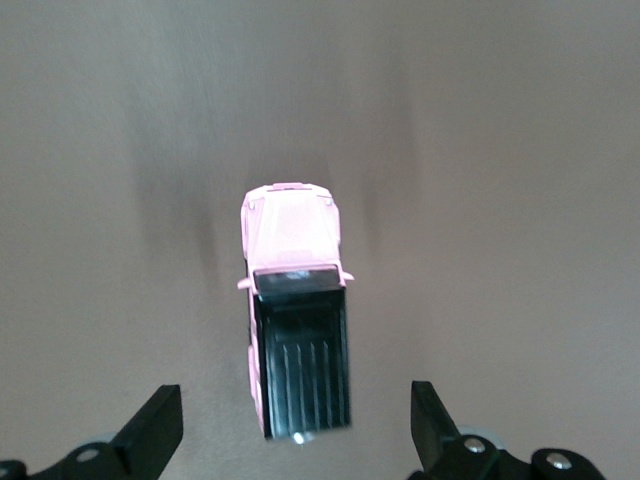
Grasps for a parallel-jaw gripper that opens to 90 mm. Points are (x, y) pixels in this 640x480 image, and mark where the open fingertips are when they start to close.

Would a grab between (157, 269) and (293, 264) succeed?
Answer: No

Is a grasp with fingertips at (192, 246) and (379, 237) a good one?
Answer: Yes

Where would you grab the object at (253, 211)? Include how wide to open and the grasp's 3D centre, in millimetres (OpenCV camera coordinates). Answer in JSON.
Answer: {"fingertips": [[227, 304], [355, 295]], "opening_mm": 59, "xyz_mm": [-14, 26, 180]}

